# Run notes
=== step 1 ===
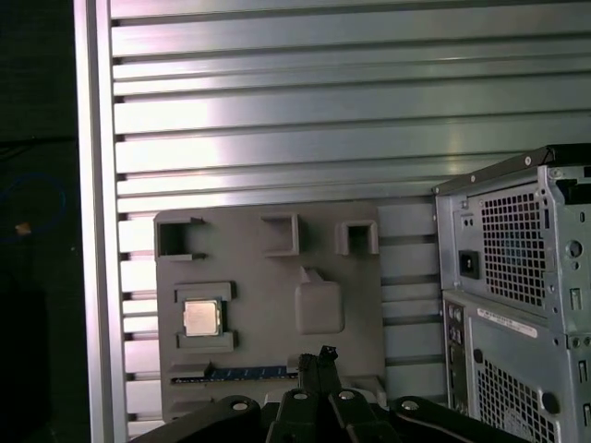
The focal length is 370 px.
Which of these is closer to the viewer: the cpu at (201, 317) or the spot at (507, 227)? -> Of the cpu at (201, 317) and the spot at (507, 227), the camera is closer to the spot at (507, 227).
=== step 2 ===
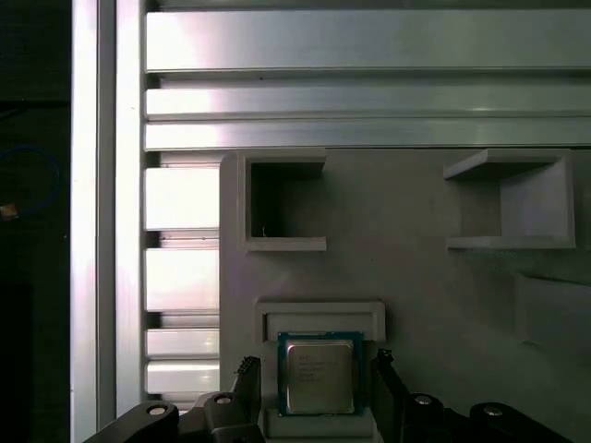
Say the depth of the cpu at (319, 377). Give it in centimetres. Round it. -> Seen from the camera, the cpu at (319, 377) lies at a depth of 16 centimetres.
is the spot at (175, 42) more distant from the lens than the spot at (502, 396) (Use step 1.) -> Yes.
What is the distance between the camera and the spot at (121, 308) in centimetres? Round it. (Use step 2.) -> Along the camera's viewing axis, the spot at (121, 308) is 18 centimetres out.
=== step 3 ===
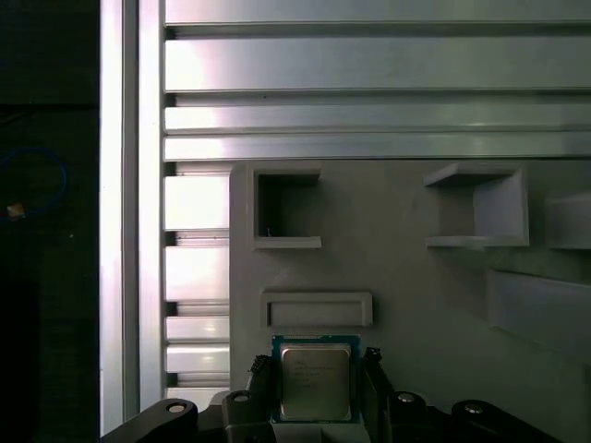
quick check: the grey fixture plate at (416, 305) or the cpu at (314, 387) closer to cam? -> Looking at the grey fixture plate at (416, 305) and the cpu at (314, 387), the camera sits closer to the cpu.
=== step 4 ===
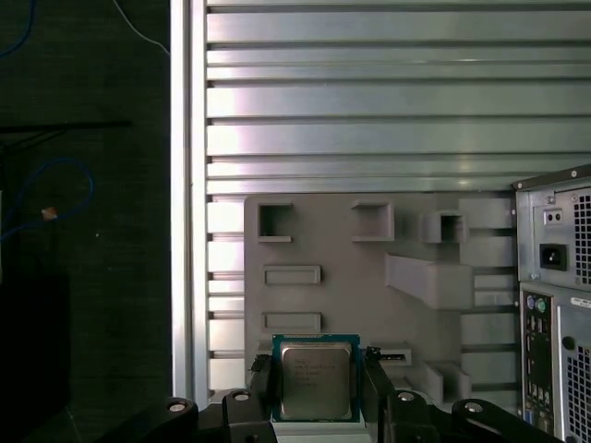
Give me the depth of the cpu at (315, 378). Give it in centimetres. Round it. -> The estimated depth of the cpu at (315, 378) from the camera is 15 centimetres.
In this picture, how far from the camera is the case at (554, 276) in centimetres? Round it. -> The case at (554, 276) sits 34 centimetres from the camera.
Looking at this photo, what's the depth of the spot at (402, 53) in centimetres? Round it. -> The spot at (402, 53) lies at roughly 38 centimetres from the camera.
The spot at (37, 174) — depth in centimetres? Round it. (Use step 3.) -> The range from the camera to the spot at (37, 174) is 108 centimetres.
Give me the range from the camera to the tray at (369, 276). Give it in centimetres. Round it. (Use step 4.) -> The camera sees the tray at (369, 276) at a depth of 37 centimetres.
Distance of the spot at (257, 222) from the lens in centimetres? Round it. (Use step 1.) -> The camera is separated from the spot at (257, 222) by 36 centimetres.
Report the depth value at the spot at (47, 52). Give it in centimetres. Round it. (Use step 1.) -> The distance between the lens and the spot at (47, 52) is 125 centimetres.
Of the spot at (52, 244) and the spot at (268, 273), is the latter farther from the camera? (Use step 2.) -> No.
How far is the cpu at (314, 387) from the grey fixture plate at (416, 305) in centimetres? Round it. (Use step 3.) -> In the real scene, the cpu at (314, 387) and the grey fixture plate at (416, 305) are separated by 8 centimetres, point to point.
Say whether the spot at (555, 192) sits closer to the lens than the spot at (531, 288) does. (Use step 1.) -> Yes.
